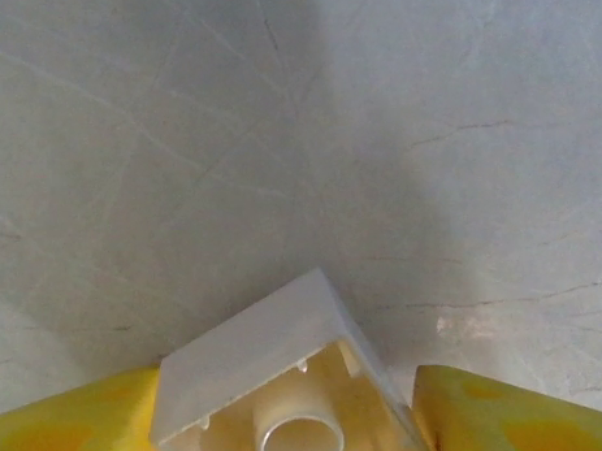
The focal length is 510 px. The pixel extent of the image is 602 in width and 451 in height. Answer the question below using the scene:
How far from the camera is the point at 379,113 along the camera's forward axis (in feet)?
0.269

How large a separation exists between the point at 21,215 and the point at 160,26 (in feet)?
0.121

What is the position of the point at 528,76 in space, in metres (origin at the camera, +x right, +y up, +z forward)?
(0.037, 0.025, 0.083)

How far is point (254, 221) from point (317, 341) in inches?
0.97

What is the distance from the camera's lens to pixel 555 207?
9.3 centimetres

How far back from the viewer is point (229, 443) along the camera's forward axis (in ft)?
0.264

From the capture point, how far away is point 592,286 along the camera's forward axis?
101mm

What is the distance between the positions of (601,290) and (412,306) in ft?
0.128

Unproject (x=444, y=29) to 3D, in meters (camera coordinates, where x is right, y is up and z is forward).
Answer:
(0.022, 0.031, 0.078)

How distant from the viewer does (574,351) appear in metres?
0.107

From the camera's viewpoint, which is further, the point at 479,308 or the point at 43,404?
the point at 479,308

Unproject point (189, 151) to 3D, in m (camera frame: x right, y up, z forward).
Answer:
(-0.018, 0.012, 0.079)

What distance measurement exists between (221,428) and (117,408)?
0.053 ft

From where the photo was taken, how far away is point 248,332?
8.1 cm

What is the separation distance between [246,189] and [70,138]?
2.8 centimetres

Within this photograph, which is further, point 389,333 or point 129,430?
point 389,333

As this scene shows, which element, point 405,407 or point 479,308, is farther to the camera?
point 479,308

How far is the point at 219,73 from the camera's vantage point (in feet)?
0.249

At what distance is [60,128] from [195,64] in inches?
0.89

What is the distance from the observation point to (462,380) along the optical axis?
0.275ft

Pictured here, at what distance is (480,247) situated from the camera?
0.309ft
